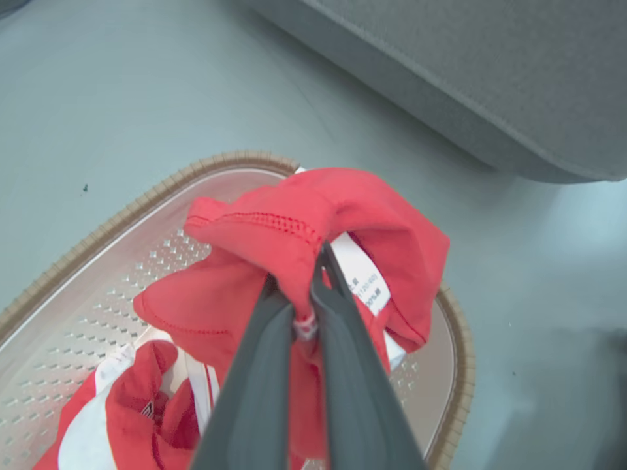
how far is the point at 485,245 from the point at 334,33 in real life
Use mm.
309 mm
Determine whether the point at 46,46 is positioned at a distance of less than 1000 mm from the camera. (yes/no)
yes
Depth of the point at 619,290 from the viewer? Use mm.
399 mm
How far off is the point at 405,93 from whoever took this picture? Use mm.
358 mm
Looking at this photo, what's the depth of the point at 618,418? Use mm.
345 mm
